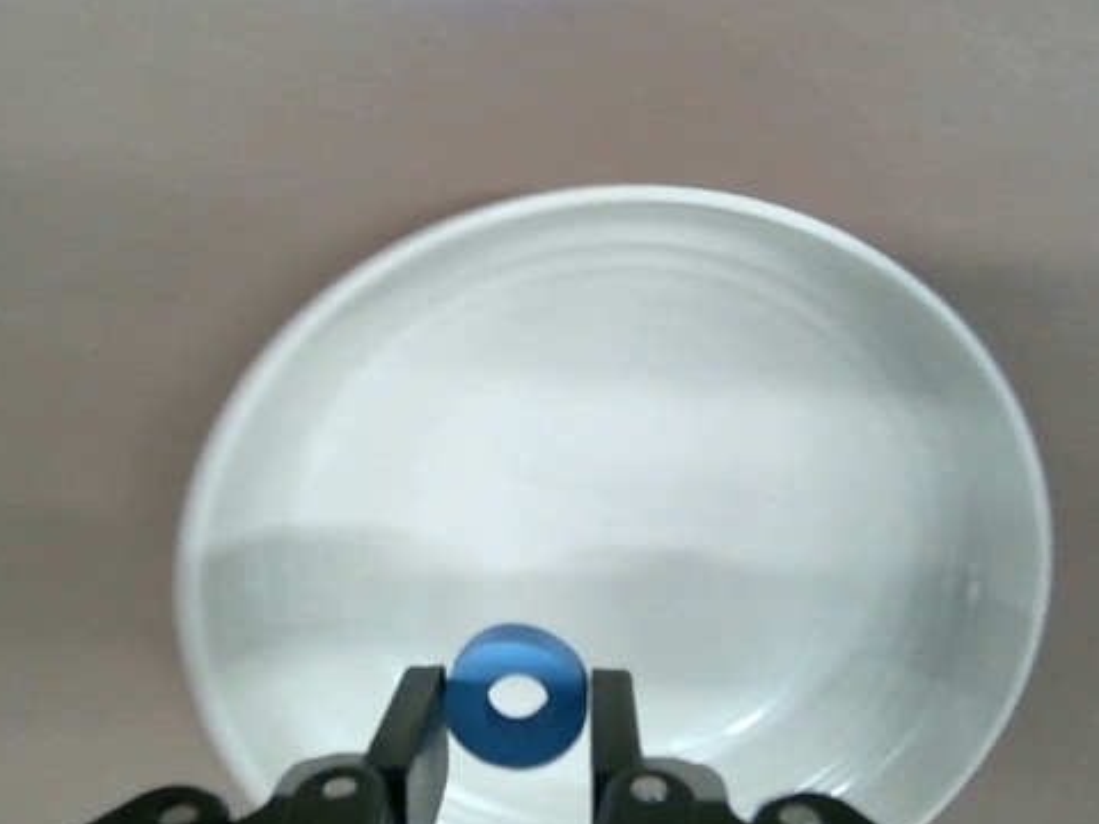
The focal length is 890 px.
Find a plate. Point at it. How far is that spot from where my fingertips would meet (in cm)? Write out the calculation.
Where the fingertips would meet: at (522, 724), depth: about 16.4 cm
Plate: at (669, 426), depth: about 21.1 cm
Ahead = object depth - fingertip depth = 21.1 - 16.4 = 4.7 cm
Right of the fingertips: about 3.2 cm
Down from the fingertips: about -5.4 cm
Total distance = sqrt(ahead^2 + right^2 + down^2) = sqrt(4.7^2 + 3.2^2 + (-5.4)^2) = 7.8 cm
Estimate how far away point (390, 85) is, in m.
0.189
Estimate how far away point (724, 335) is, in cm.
20.3
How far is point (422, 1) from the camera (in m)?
0.185
